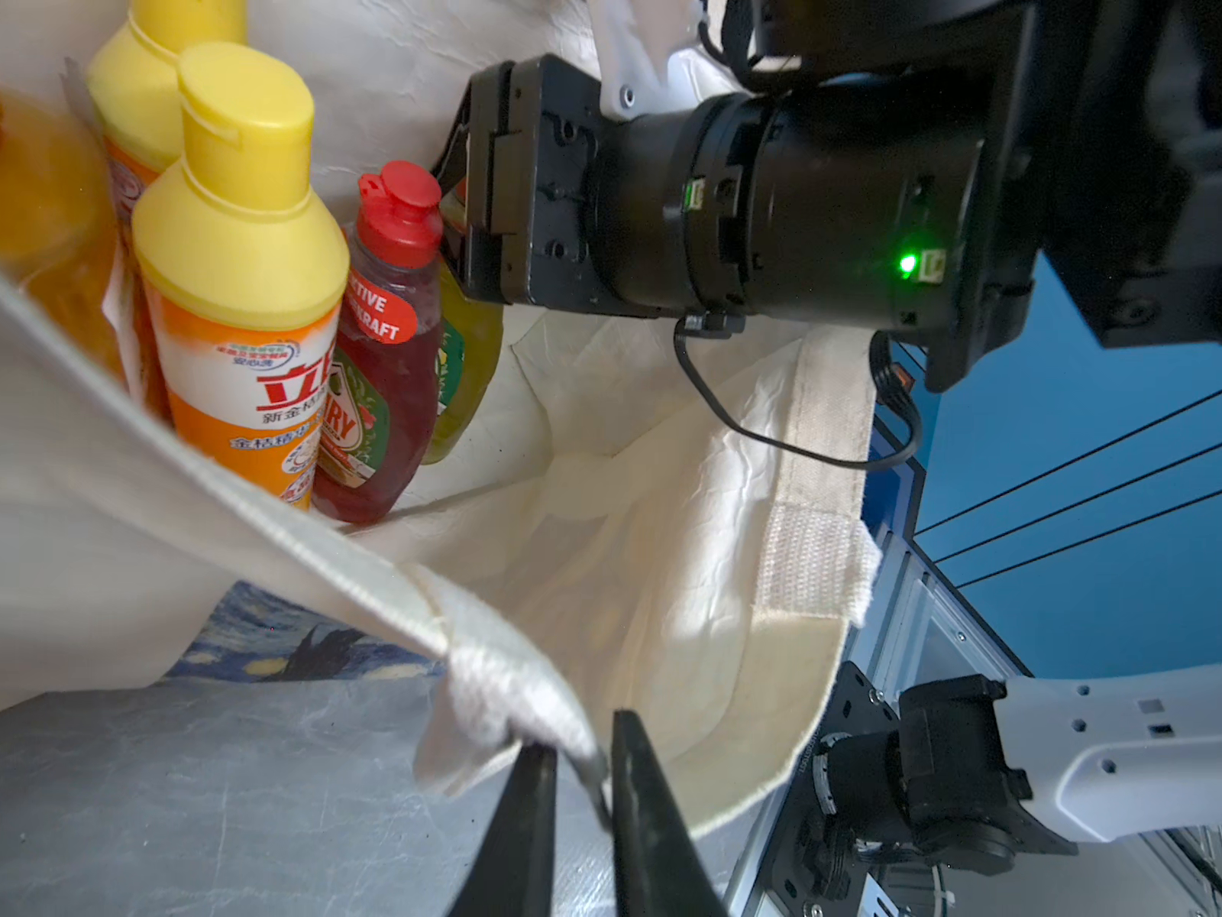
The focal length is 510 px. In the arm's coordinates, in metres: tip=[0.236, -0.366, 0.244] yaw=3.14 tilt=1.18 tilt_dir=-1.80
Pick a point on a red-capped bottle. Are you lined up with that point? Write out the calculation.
Red-capped bottle: pixel (384, 361)
Going straight down, the gripper lands at: (369, 820)
Gap right in the picture ≈ -0.054 m, after correcting for the viewing angle (in raw pixels, the point is right of the landing spot)
Gap up in the picture ≈ 0.148 m
Picture right, in the arm's axes = (cos(yaw), sin(yaw)) = (cos(3.14), sin(3.14)) = (-1.000, 0.002)
Picture up, in the arm's axes = (-sin(yaw), cos(yaw)) = (-0.002, -1.000)
Move = gap right × picture right + gap up × picture up = -0.054 × (-1.000, 0.002) + 0.148 × (-0.002, -1.000) = (0.054, -0.148) m
Goal = tip + move = (0.236, -0.366) + (0.054, -0.148) = (0.290, -0.514) m
Length of the move = √(0.054² + (-0.148)²) = 0.158 m
Lined up (within 0.02 m)? 0.158 ≥ 0.02, so no
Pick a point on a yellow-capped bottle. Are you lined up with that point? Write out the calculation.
Yellow-capped bottle: pixel (236, 234)
Going straight down, the gripper lands at: (369, 820)
Gap right in the picture ≈ -0.097 m
Gap up in the picture ≈ 0.109 m
Picture right, in the arm's axes = (cos(yaw), sin(yaw)) = (cos(3.14), sin(3.14)) = (-1.000, 0.002)
Picture up, in the arm's axes = (-sin(yaw), cos(yaw)) = (-0.002, -1.000)
Move = gap right × picture right + gap up × picture up = -0.097 × (-1.000, 0.002) + 0.109 × (-0.002, -1.000) = (0.097, -0.109) m
Goal = tip + move = (0.236, -0.366) + (0.097, -0.109) = (0.333, -0.475) m
Length of the move = √(0.097² + (-0.109)²) = 0.146 m
Lined up (within 0.02 m)? 0.146 ≥ 0.02, so no
